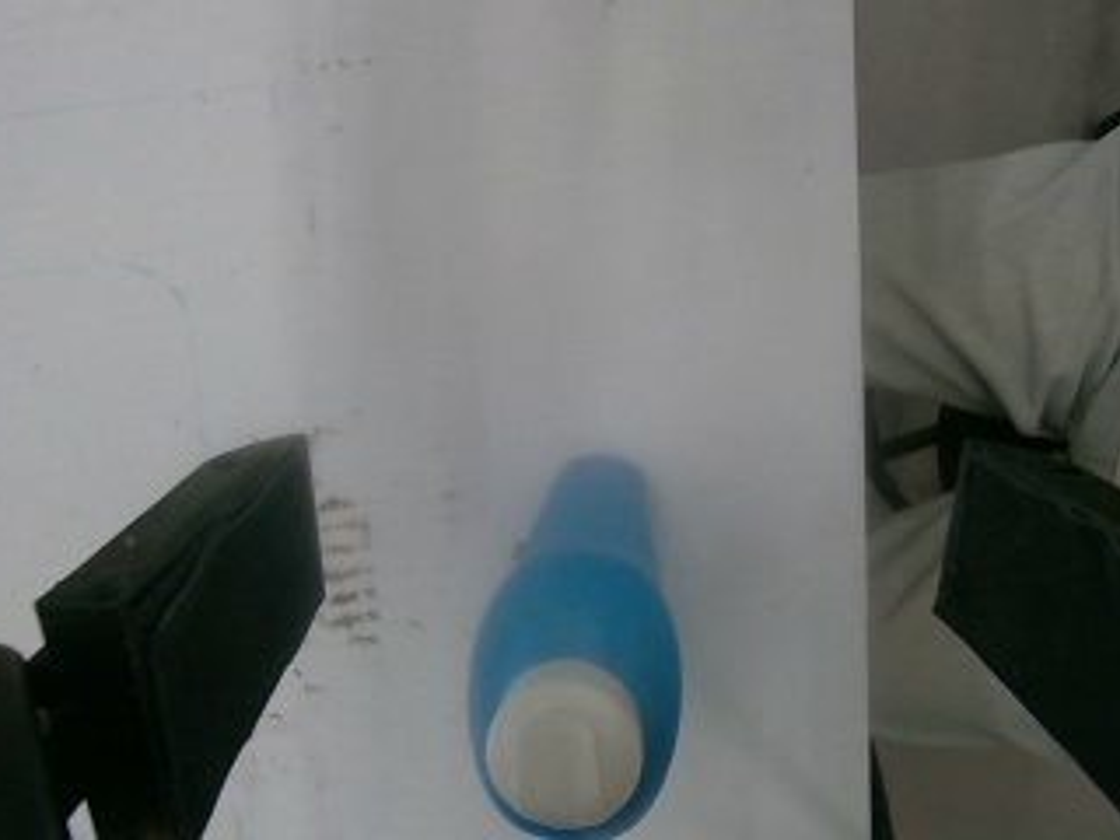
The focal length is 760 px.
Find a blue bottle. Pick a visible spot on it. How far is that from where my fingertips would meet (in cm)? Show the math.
Where the fingertips would meet: pixel (618, 470), depth ≈ 11.4 cm
Blue bottle: pixel (575, 663), depth ≈ 16.3 cm
Forward = object depth - fingertip depth = 16.3 - 11.4 = 4.9 cm
Right of the fingertips ≈ -0.5 cm
Down from the fingertips ≈ 4.5 cm
Distance = sqrt(forward^2 + right^2 + down^2) = sqrt(4.9^2 + (-0.5)^2 + 4.5^2) = 6.7 cm
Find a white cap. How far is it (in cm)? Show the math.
Position in the image: (565, 726)
Edge pixels: (488, 743), (642, 743)
Span in pixels = 642 - 488 = 154 px
True span ≈ 3.1 cm
Depth = focal length * true span / span in pixels = 760 * 3.1 / 154 = 15.3 cm
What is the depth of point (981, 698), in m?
0.453
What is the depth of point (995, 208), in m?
0.423
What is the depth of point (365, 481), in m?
0.350
